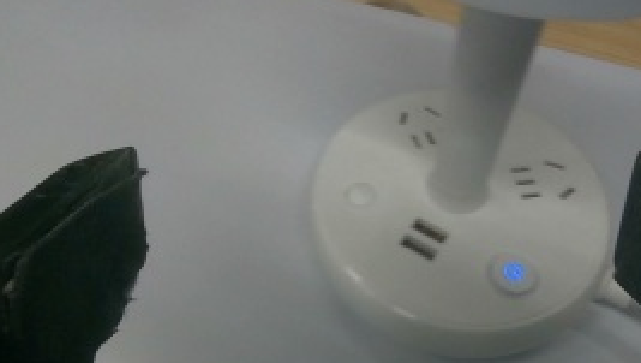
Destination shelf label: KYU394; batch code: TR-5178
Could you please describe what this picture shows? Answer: A white round base with power sockets, USB ports, a lit blue button and an upright post stands on a white surface, with dark gripper fingers at the edges of the view.
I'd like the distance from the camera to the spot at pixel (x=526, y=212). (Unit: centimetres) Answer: 20.5 centimetres
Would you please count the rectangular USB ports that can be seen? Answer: Two USB ports
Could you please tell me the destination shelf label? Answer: KYU394
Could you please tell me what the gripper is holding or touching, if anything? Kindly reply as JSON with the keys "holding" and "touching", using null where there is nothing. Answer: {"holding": null, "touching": null}
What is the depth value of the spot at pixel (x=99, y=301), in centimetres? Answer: 7.6 centimetres
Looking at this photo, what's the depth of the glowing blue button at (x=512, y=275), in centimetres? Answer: 18.9 centimetres
